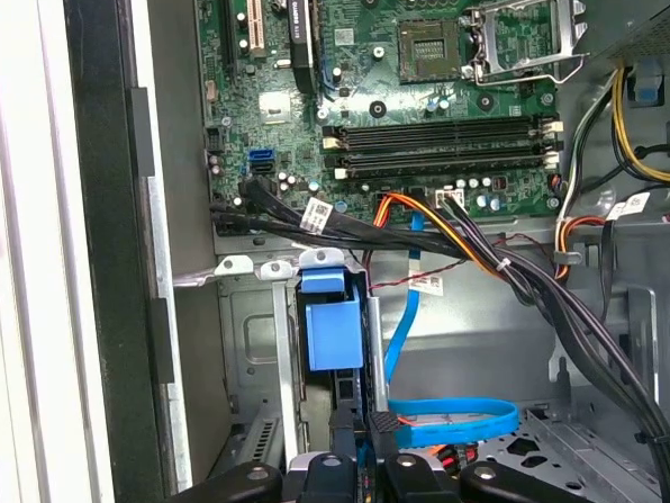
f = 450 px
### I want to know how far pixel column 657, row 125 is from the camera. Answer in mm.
322 millimeters

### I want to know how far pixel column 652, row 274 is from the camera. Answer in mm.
229 millimeters

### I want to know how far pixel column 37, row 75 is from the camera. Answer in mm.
155 millimeters

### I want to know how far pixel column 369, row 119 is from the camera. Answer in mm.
312 millimeters

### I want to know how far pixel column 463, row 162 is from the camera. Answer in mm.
294 millimeters

